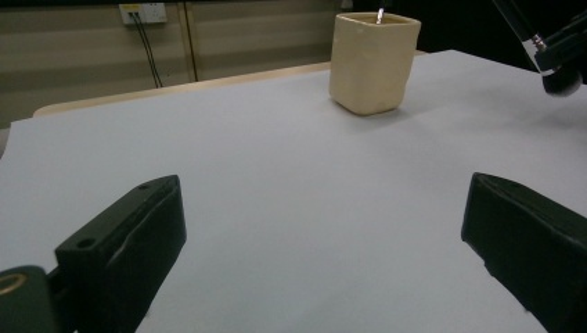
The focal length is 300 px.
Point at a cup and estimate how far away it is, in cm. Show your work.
Location: (374, 47)
Opposite edges: (367, 114), (377, 24)
Size in the image = √((377 − 367)² + (114 − 24)²) = 91 px
Physical size ≈ 10.3 cm
Distance from the camera = focal length × physical size / size in the image = 300 × 10.3 / 91 = 34.0 cm
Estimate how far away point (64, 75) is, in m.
1.200
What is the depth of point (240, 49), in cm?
157.0
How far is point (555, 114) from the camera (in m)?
0.409
